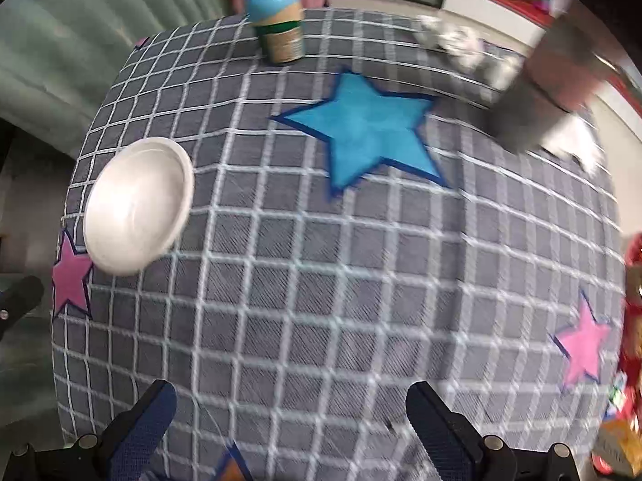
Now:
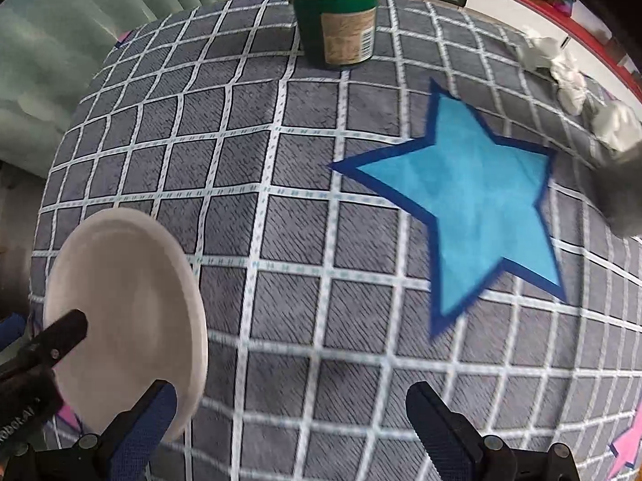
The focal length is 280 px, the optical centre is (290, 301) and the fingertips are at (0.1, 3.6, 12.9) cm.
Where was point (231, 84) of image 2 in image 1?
[217, 77]
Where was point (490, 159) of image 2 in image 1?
[376, 105]
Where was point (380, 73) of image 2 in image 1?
[307, 64]
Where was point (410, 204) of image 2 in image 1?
[315, 132]
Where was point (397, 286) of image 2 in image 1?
[303, 174]
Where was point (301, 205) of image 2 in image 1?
[252, 138]
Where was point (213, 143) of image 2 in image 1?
[205, 110]
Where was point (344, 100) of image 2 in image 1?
[283, 82]
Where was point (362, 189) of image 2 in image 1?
[287, 127]
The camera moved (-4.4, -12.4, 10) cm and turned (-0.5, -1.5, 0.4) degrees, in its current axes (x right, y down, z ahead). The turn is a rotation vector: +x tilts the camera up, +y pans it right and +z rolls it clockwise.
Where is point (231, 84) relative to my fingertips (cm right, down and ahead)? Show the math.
Same point in image 1: (217, 77)
Lens distortion: too large to triangulate
Estimated depth ≈ 17.0 cm
Right of the camera ≈ -4.7 cm
Down from the camera ≈ -17.4 cm
From the fingertips = (right, down, depth) - fingertips = (-4.7, -17.4, 17.0) - (0.1, 3.6, 12.9) = (-4.8, -21.0, 4.1) cm
Is that point where the fingertips would close? no
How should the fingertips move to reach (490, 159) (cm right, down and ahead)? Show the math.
Same point in image 1: (376, 105)
Lens distortion: too large to triangulate
Estimated depth ≈ 14.1 cm
Right of the camera ≈ 14.3 cm
Down from the camera ≈ -10.1 cm
From the fingertips = (right, down, depth) - fingertips = (14.3, -10.1, 14.1) - (0.1, 3.6, 12.9) = (14.2, -13.7, 1.2) cm
Is that point where the fingertips would close? no
